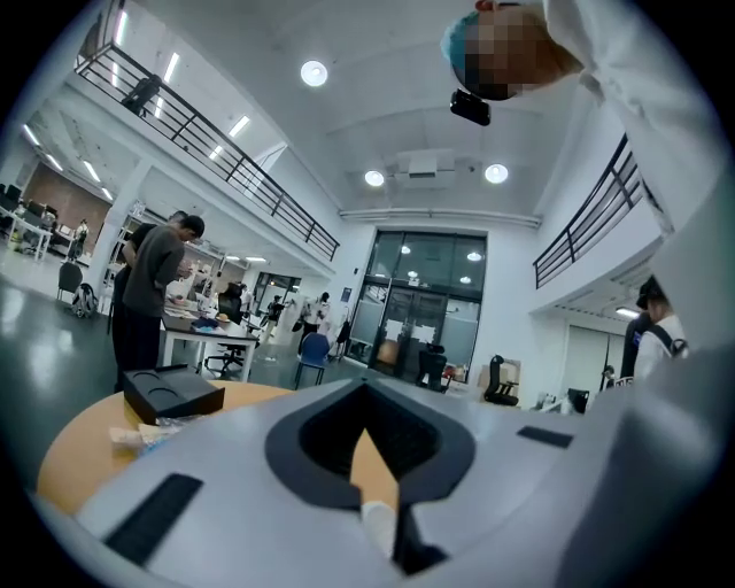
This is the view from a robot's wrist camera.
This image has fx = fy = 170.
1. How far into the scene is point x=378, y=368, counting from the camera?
The depth is 4.36 meters.
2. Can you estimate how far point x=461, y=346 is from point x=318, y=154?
The distance is about 5.97 meters.
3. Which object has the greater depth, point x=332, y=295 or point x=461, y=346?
Point x=332, y=295 is the farther one.
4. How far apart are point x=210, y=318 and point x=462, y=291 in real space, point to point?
Approximately 4.65 meters.
